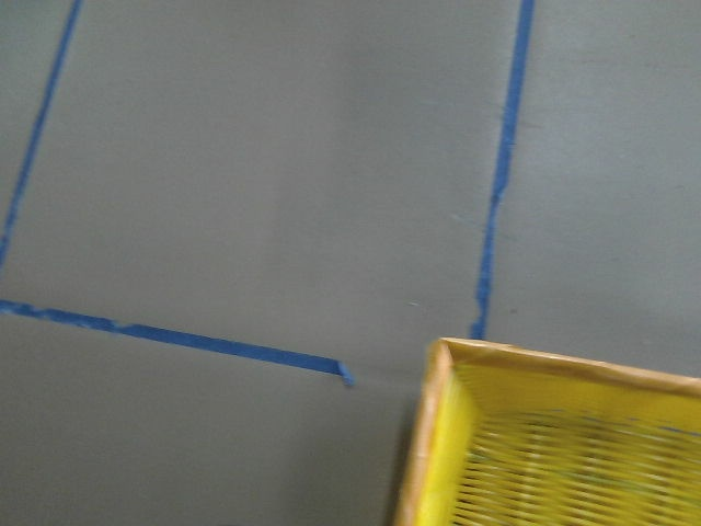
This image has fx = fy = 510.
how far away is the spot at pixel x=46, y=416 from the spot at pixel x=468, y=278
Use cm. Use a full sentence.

The distance from the spot at pixel x=468, y=278 to the spot at pixel x=46, y=416 is 33.5 cm.

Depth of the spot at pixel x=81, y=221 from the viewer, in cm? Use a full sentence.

In this image, the depth of the spot at pixel x=81, y=221 is roughly 41.8 cm.

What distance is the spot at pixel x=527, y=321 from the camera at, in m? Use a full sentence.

From the viewpoint of this photo, the spot at pixel x=527, y=321 is 0.342 m away.

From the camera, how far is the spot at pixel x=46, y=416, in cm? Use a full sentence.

The spot at pixel x=46, y=416 lies at roughly 38.7 cm from the camera.

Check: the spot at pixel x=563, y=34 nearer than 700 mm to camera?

Yes.

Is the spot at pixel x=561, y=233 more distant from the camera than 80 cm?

No.

